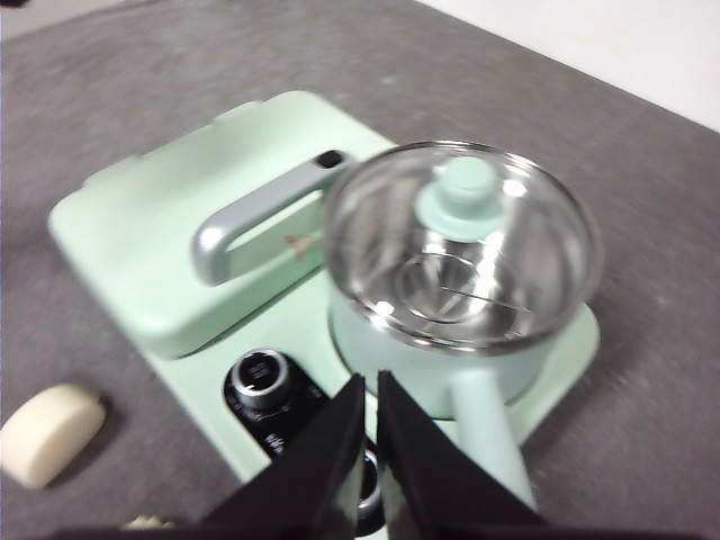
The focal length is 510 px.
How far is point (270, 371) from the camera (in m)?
0.311
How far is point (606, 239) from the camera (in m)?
0.495
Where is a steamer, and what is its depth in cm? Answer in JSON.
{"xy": [461, 253], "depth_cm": 30.5}
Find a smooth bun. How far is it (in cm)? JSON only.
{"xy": [51, 432], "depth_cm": 32.4}
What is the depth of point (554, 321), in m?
0.257
